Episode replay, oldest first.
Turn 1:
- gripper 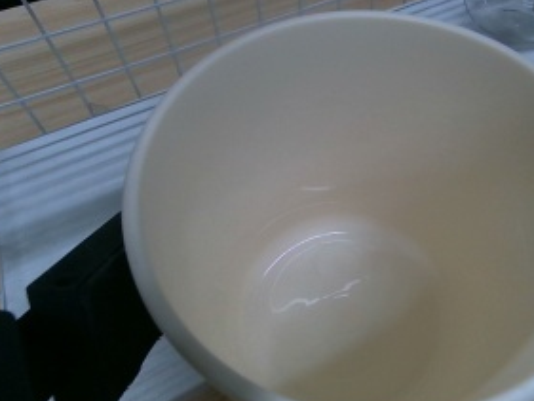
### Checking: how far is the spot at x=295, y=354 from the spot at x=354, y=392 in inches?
0.7 in.

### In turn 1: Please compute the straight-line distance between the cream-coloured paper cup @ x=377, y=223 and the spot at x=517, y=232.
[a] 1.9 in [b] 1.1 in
a

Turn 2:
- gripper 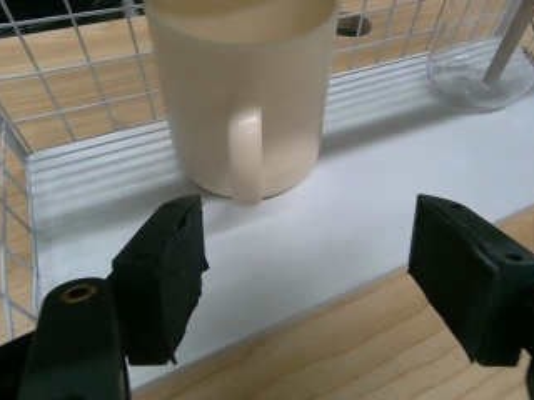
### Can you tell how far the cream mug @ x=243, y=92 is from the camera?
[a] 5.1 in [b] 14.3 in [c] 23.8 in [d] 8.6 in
a

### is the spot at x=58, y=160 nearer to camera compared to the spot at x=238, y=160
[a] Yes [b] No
b

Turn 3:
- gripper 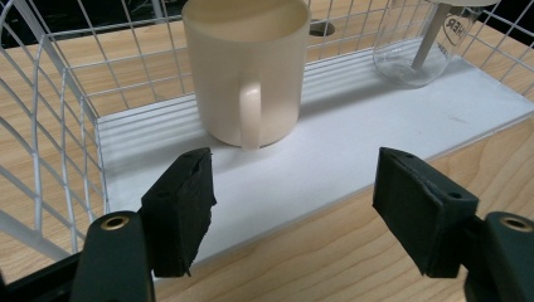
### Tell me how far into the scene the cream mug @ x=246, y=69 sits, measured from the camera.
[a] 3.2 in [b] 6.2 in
b

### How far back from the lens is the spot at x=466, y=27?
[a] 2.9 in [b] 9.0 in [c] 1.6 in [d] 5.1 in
b

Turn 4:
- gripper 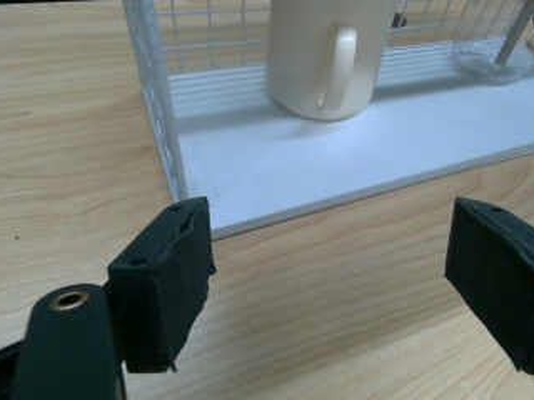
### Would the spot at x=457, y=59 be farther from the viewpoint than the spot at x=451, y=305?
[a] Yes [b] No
a

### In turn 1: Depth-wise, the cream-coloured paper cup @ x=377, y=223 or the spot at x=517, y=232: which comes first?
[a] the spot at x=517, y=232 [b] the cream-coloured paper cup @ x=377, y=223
a

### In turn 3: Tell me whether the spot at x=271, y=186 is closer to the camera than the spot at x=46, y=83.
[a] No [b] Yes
b

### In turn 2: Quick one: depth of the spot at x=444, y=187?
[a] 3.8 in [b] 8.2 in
b

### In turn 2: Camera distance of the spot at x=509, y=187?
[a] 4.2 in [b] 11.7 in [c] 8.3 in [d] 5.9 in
c

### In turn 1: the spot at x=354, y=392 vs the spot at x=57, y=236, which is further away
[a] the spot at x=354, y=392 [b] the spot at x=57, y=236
b

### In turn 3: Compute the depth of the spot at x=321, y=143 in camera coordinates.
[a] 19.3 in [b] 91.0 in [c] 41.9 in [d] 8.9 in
d

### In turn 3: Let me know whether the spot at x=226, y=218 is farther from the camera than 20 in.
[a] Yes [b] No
b

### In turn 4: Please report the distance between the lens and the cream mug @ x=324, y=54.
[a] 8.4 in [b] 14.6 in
a

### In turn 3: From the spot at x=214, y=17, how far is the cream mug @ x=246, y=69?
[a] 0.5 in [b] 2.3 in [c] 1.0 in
b

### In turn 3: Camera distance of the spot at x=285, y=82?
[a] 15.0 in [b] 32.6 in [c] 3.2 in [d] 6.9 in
d

